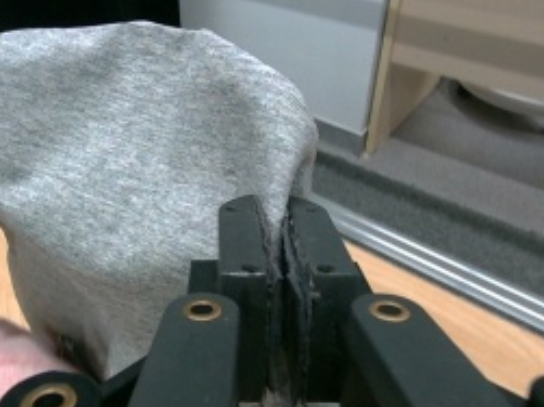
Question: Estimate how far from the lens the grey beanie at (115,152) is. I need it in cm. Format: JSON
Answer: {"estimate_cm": 14.0}

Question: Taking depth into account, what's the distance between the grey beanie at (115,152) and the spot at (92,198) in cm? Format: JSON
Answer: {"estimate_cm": 1.6}

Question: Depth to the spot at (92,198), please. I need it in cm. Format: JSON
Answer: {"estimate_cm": 13.5}

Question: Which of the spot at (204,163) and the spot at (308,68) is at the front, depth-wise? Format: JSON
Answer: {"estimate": "spot at (204,163)"}

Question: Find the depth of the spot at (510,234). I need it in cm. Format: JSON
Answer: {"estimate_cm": 128.0}

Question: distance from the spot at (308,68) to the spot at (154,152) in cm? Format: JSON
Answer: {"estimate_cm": 141.7}

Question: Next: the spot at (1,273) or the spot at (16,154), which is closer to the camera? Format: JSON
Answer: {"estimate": "spot at (16,154)"}

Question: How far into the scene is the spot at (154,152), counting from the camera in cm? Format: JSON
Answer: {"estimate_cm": 13.7}

